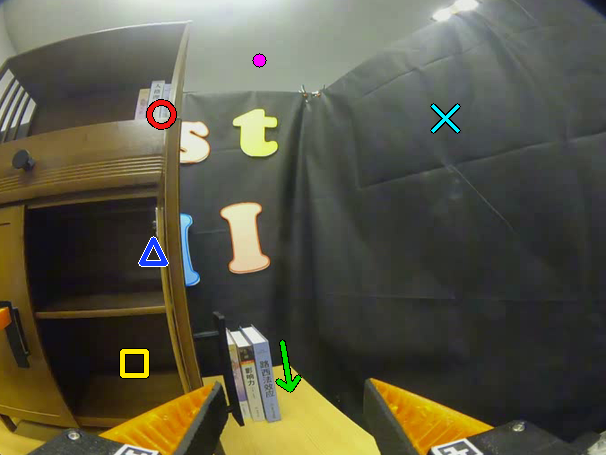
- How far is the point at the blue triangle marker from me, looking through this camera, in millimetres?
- 716 mm, roughly.
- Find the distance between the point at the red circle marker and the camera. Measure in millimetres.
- That's 665 mm.
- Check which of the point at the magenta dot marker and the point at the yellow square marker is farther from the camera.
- The point at the magenta dot marker, I'd say.
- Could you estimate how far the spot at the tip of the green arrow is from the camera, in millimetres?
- That's 705 mm.
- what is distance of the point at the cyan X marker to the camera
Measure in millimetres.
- Roughly 707 mm.
